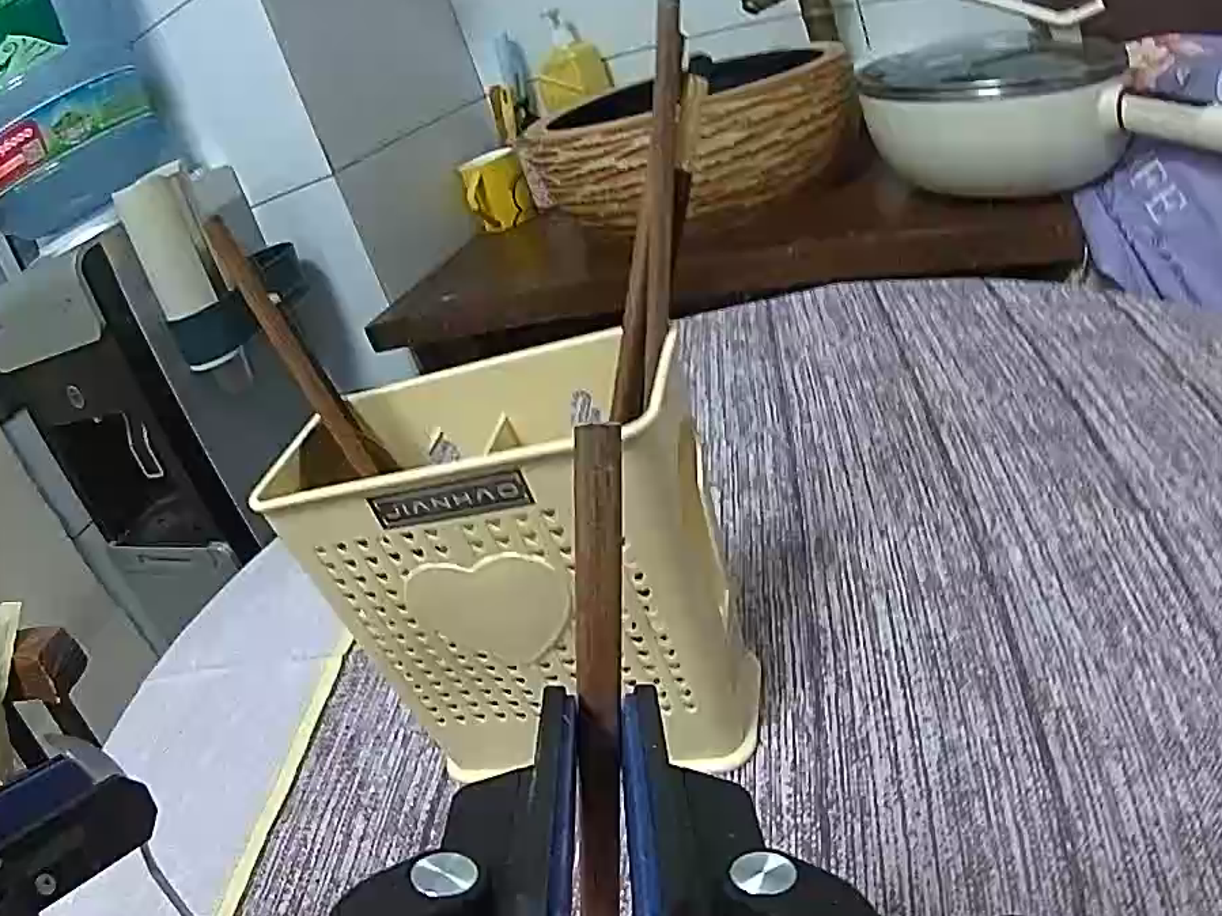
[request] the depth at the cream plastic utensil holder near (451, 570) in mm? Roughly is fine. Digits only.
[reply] 260
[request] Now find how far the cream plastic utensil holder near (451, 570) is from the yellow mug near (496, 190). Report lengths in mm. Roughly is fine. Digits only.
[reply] 970
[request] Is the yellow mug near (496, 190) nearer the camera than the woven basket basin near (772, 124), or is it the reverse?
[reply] woven basket basin
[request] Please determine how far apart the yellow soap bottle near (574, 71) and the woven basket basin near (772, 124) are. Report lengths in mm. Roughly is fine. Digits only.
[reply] 460
